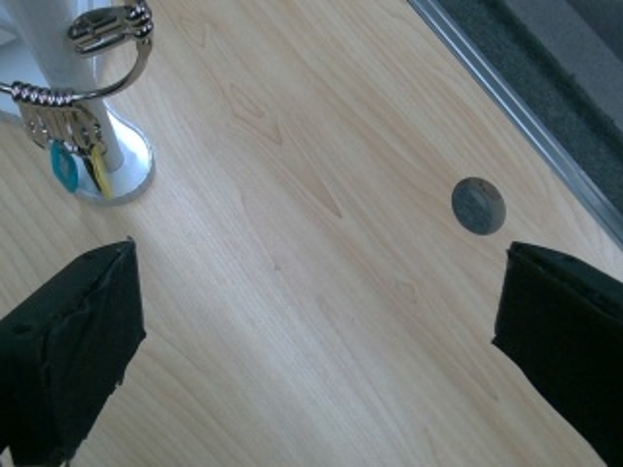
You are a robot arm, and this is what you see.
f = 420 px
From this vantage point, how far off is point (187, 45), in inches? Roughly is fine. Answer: 13 in
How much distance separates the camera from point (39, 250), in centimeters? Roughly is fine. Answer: 25 cm
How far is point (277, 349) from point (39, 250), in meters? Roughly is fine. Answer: 0.17 m
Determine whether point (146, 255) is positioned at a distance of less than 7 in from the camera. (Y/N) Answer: N
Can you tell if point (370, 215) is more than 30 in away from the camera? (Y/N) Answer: N
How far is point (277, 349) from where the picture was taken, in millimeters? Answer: 282 mm
